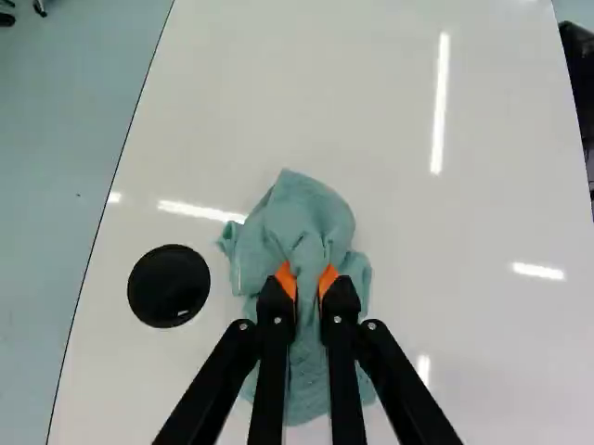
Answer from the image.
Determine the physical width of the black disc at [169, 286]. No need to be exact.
9 centimeters
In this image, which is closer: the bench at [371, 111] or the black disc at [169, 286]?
The black disc
